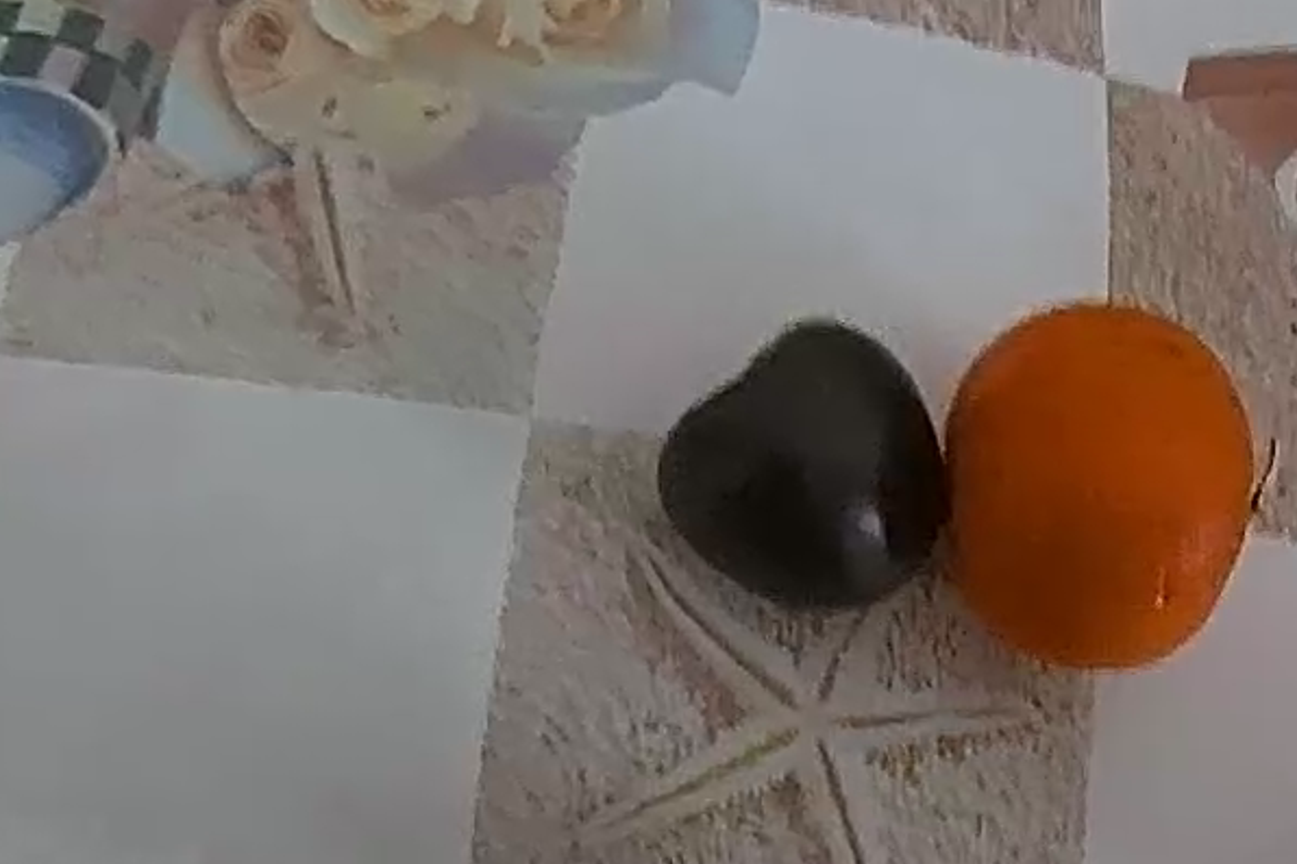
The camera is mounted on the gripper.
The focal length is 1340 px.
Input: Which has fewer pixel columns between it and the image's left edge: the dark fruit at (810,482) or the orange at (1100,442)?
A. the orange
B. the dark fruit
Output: B
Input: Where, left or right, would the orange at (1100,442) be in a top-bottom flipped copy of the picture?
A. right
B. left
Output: A
